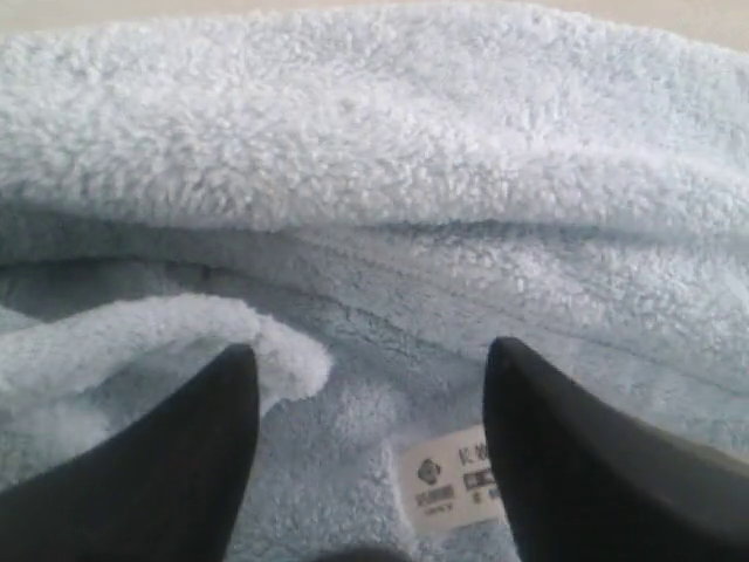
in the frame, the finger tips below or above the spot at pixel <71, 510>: above
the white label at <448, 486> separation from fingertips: 3.8 centimetres
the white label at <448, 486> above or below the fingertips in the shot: below
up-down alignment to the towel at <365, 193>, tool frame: up by 4.1 centimetres
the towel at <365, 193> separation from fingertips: 4.5 centimetres
